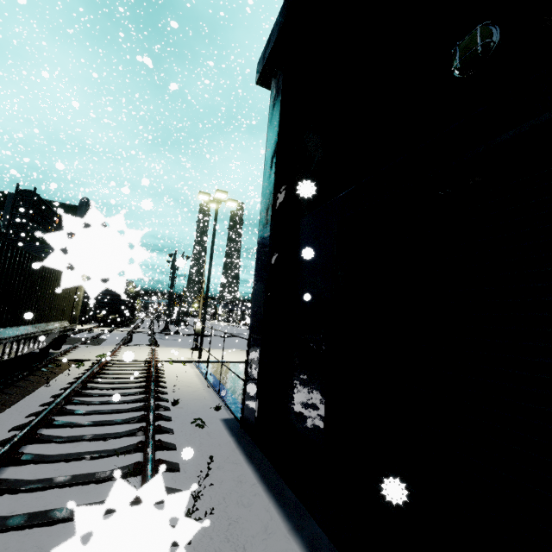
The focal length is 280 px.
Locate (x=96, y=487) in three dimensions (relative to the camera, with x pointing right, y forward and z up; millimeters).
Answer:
(-2580, 3959, -3037)

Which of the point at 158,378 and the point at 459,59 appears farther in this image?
the point at 158,378

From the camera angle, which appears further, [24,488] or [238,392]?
[238,392]

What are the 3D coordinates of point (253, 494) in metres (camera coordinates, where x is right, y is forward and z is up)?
(-0.35, 4.22, -3.35)

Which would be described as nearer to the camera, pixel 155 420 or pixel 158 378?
pixel 155 420

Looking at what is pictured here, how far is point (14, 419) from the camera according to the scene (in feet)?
19.9

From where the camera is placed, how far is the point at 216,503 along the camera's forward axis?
12.8 feet

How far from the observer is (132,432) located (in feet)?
18.4

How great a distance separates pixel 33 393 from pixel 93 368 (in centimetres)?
218

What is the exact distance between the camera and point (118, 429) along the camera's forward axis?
231 inches

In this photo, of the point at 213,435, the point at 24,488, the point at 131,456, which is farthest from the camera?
the point at 213,435

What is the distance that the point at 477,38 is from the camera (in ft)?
9.45

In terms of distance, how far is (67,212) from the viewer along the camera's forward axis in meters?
34.7

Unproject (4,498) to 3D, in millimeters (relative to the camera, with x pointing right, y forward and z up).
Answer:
(-3522, 3584, -2884)

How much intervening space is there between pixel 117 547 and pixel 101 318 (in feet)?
135

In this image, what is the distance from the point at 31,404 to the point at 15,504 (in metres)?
4.69

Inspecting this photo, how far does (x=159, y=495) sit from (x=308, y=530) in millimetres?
4431

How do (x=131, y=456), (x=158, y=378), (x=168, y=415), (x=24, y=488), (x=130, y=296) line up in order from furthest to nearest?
1. (x=130, y=296)
2. (x=158, y=378)
3. (x=168, y=415)
4. (x=131, y=456)
5. (x=24, y=488)

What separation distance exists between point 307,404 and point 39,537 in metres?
3.88

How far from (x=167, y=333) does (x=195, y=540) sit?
109 ft

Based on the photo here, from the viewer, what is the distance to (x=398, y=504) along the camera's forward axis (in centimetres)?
356

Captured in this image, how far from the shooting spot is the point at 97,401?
24.4ft

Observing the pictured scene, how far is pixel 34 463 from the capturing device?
14.4ft
